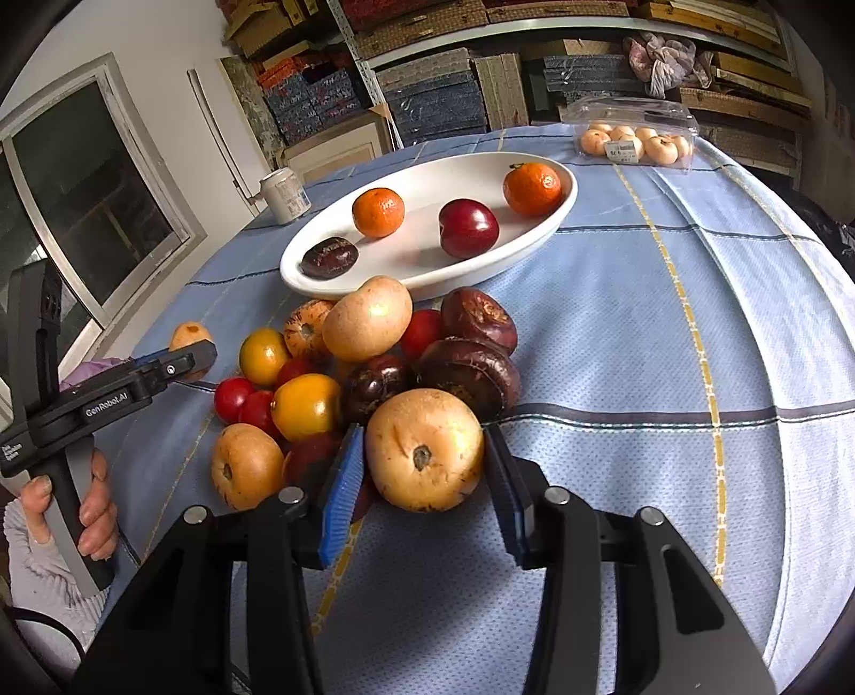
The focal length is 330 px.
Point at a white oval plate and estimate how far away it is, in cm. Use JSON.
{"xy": [411, 254], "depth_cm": 24.8}
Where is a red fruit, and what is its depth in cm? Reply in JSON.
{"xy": [233, 392], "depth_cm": 18.1}
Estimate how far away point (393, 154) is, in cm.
56.4
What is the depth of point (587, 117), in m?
0.312
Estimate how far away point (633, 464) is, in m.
0.106
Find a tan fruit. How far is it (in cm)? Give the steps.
Position in the image: (422, 438)
Opposite edges: (365, 450), (483, 450)
Size in pixels = 483 − 365 = 118 px
True size ≈ 4.1 cm
Distance from the camera = focal length × true size ÷ size in pixels = 330 × 4.1 ÷ 118 = 11.5 cm
